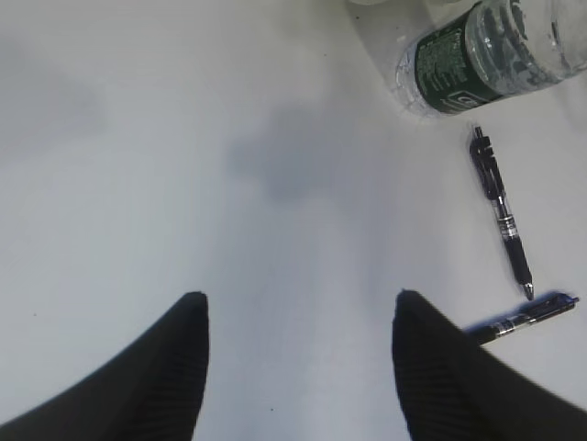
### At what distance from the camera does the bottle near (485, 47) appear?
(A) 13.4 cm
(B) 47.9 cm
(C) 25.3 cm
C

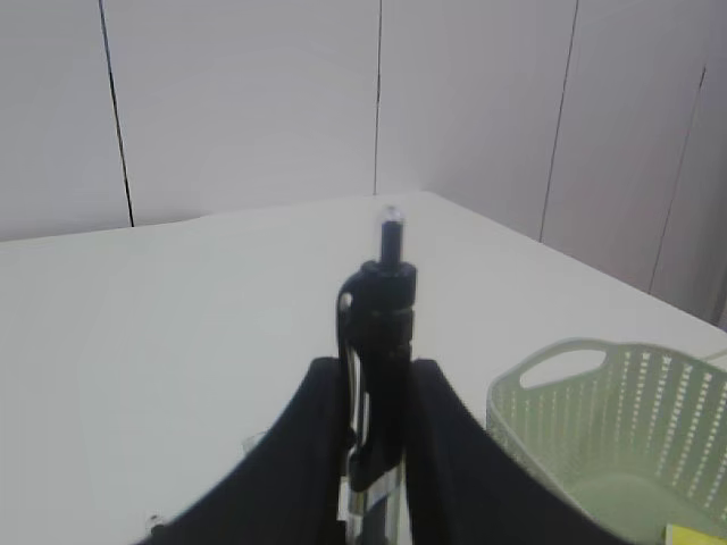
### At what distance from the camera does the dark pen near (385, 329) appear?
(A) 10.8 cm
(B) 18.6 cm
A

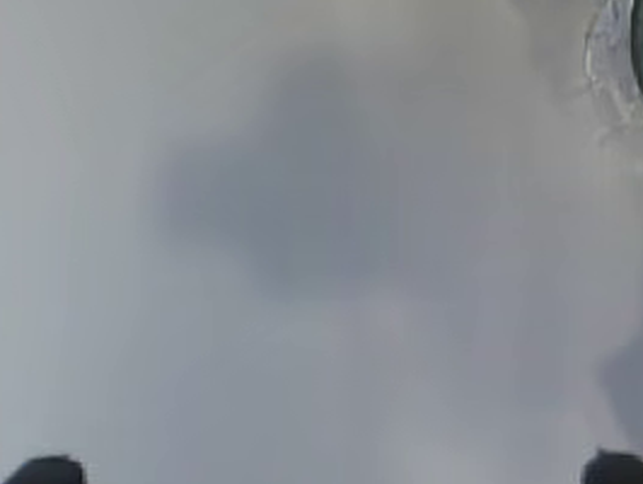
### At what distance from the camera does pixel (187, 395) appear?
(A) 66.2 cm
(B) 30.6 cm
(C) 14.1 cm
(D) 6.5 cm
B

